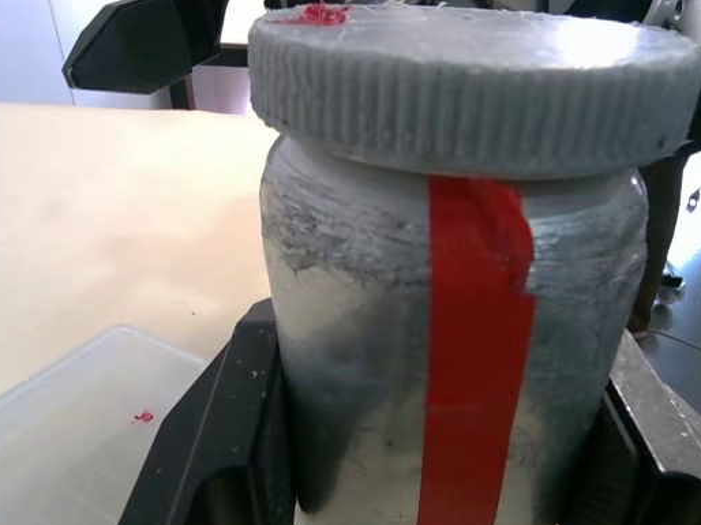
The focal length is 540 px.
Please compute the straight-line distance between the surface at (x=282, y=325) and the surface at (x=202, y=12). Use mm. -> 145 mm.
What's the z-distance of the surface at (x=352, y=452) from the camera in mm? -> 65 mm.
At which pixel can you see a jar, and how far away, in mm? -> (x=460, y=396), 57 mm
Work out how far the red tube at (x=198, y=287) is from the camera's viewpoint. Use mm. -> Can't see any red tube.
